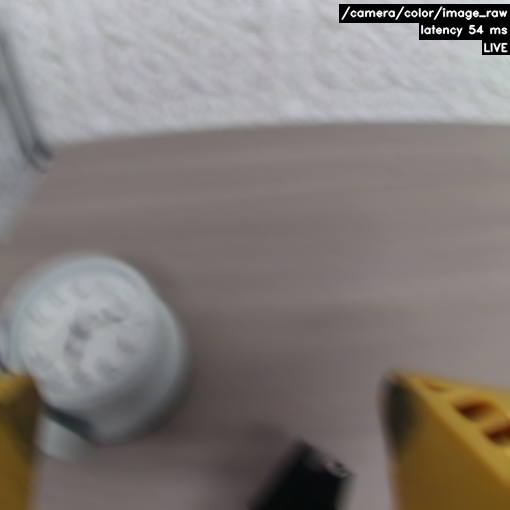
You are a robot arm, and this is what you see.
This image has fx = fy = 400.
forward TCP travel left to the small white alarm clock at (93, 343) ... 9.5 centimeters.
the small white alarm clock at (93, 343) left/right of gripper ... Left.
